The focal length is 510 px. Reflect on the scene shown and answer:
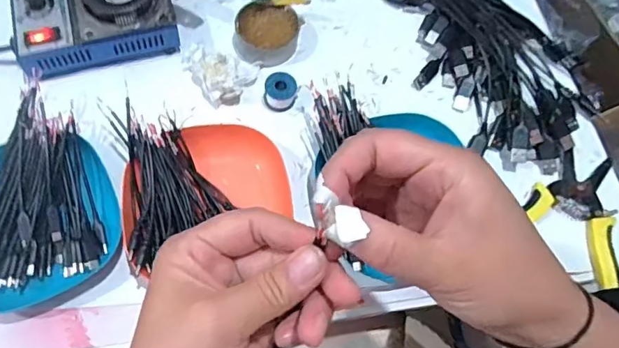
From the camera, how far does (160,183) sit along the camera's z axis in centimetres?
41.5

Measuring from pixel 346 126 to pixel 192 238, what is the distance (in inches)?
9.13

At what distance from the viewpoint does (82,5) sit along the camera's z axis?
1.507 feet

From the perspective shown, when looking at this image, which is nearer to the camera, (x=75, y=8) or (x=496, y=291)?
(x=496, y=291)

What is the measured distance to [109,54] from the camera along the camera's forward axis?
1.535 ft

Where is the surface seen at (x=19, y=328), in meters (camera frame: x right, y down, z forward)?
(-0.229, 0.122, 0.386)

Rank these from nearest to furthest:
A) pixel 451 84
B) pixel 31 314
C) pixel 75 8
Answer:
pixel 31 314, pixel 75 8, pixel 451 84

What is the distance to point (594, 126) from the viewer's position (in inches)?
20.16

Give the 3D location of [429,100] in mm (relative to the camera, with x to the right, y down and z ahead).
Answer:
(118, -73, 515)

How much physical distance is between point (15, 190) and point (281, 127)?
9.37 inches

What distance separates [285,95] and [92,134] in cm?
18.6

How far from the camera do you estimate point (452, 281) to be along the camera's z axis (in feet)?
0.737

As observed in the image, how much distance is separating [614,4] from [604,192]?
2.114 feet

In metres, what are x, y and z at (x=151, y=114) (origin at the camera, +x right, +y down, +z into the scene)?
(-0.137, -0.052, 0.426)

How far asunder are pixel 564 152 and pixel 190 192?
342 millimetres

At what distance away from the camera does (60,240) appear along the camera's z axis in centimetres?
40.7

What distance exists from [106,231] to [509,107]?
380 mm

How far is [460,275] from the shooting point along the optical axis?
0.225 metres

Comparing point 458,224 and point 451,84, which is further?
point 451,84

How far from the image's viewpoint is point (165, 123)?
429mm

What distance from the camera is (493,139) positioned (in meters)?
0.491

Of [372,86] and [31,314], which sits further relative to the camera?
[372,86]

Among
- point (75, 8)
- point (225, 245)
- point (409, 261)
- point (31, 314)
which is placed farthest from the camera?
point (75, 8)
